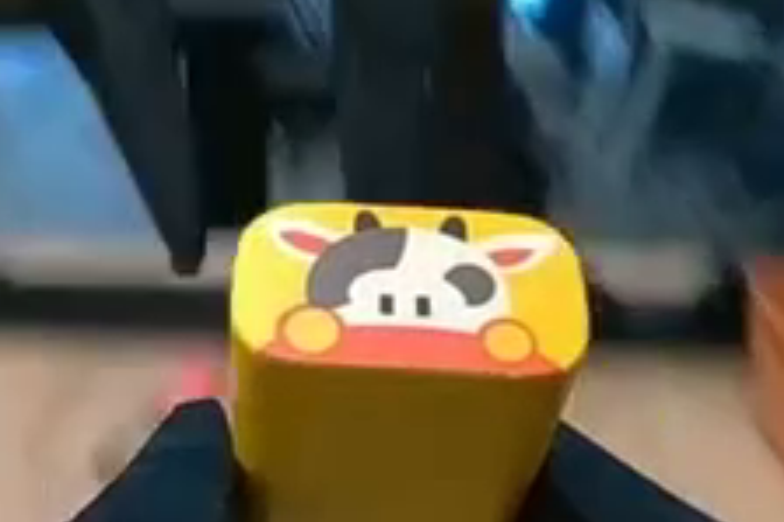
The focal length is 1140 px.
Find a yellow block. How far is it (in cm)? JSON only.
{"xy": [411, 306], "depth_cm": 8.0}
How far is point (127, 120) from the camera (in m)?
0.165
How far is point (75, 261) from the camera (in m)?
0.852
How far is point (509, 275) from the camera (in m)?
0.082
